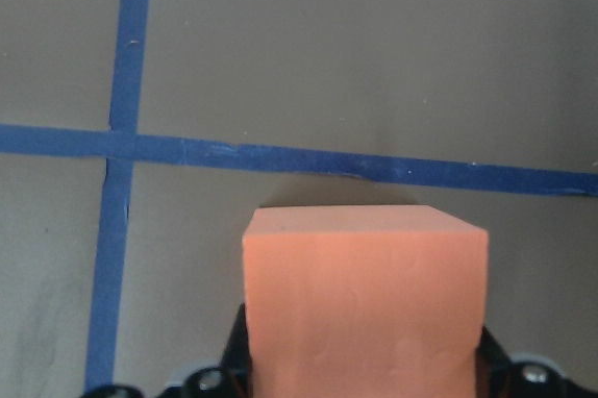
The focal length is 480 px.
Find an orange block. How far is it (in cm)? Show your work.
Position in the image: (367, 296)
Endpoints: (246, 303), (483, 303)
Apparent size = 483 - 246 = 237 px
True size ≈ 5.8 cm
Distance from the camera = focal length * true size / apparent size = 480 * 5.8 / 237 = 11.7 cm
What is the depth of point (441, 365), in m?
0.120
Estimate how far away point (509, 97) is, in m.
0.184
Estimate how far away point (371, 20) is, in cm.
18.0
